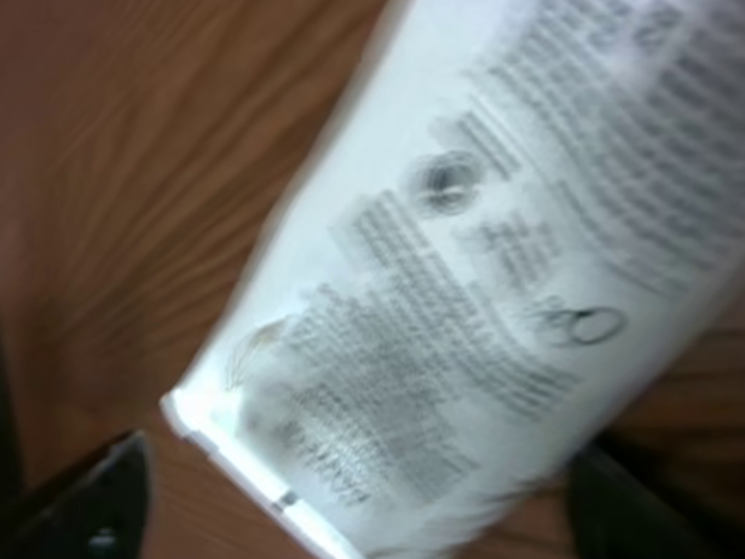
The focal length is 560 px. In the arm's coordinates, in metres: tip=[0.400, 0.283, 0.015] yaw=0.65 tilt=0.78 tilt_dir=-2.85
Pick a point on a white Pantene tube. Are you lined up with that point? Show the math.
White Pantene tube: pixel (617, 108)
Going straight down, the gripper lands at: (456, 404)
Error right in the image: about 0.031 m
Error up in the image: about 0.058 m
Image right, in the arm's axes = (cos(yaw), sin(yaw)) = (cos(0.65), sin(0.65)) = (0.796, 0.605)
Image up, in the arm's axes = (-sin(yaw), cos(yaw)) = (-0.605, 0.796)
Move = error right * image right + error up * image up = 0.031 * (0.796, 0.605) + 0.058 * (-0.605, 0.796) = (-0.010, 0.065) m
Goal = tip + move = (0.400, 0.283) + (-0.010, 0.065) = (0.390, 0.348) m
Length of the move = sqrt((-0.010)^2 + 0.065^2) = 0.066 m
Lined up (within 0.02 m)? 0.066 >= 0.02, so no
